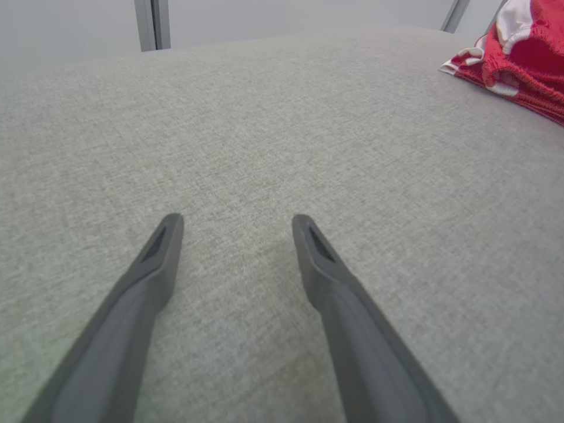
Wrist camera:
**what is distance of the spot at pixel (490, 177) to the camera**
174 millimetres

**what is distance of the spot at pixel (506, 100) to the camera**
266 millimetres

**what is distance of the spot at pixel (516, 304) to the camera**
122 millimetres

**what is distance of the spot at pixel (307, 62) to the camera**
256 millimetres

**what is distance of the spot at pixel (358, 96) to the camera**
216 millimetres

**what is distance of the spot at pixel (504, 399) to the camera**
97 millimetres

